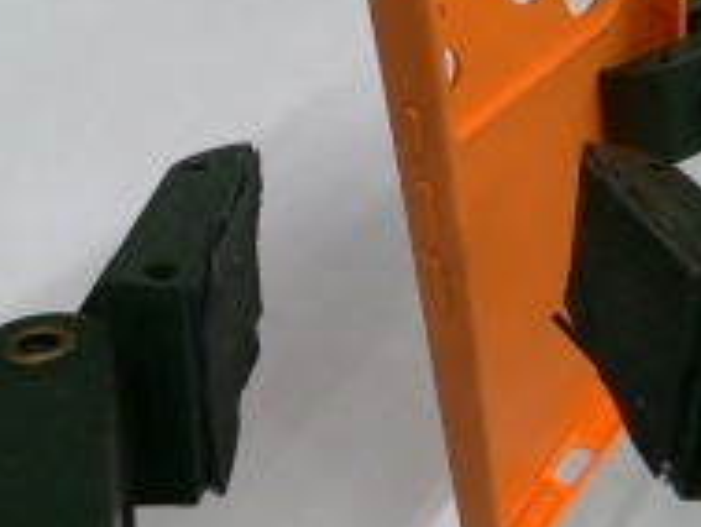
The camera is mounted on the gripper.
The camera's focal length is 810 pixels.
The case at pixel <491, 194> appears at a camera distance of six inches.
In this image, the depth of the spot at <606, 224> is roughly four inches.
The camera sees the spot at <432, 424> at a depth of ten inches.
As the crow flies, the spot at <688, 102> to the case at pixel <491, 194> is two inches.
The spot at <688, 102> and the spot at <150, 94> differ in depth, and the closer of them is the spot at <688, 102>.
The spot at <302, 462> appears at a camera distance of nine inches.
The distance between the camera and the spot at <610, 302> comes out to four inches.
